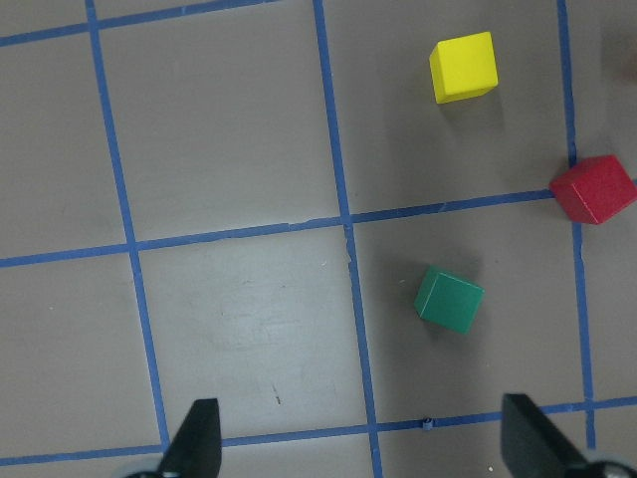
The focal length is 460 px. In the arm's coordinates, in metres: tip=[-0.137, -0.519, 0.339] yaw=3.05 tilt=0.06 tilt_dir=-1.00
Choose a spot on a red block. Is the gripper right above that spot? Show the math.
Red block: at (595, 189)
Spot straight below the gripper: (347, 273)
Offset right in the picture ≈ 0.235 m
Offset up in the picture ≈ 0.082 m
Picture right, in the arm's axes = (cos(yaw), sin(yaw)) = (cos(3.05), sin(3.05)) = (-0.996, 0.091)
Picture up, in the arm's axes = (-sin(yaw), cos(yaw)) = (-0.091, -0.996)
Move = offset right · picture right + offset up · picture up = 0.235 · (-0.996, 0.091) + 0.082 · (-0.091, -0.996) = (-0.242, -0.060) m
New position = tip + move = (-0.137, -0.519) + (-0.242, -0.060) = (-0.379, -0.579) m
Distance to move = √((-0.242)² + (-0.060)²) = 0.249 m
Lined up (within 0.02 m)? 0.249 ≥ 0.02, so no
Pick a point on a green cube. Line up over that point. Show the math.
Green cube: at (448, 301)
Spot straight below the gripper: (347, 273)
Offset right in the picture ≈ 0.098 m
Offset up in the picture ≈ -0.023 m
Picture right, in the arm's axes = (cos(yaw), sin(yaw)) = (cos(3.05), sin(3.05)) = (-0.996, 0.091)
Picture up, in the arm's axes = (-sin(yaw), cos(yaw)) = (-0.091, -0.996)
Move = offset right · picture right + offset up · picture up = 0.098 · (-0.996, 0.091) + (-0.023) · (-0.091, -0.996) = (-0.096, 0.032) m
New position = tip + move = (-0.137, -0.519) + (-0.096, 0.032) = (-0.233, -0.487) m
Distance to move = √((-0.096)² + 0.032²) = 0.101 m
Lined up before moving (within 0.02 m)? 0.101 ≥ 0.02, so no
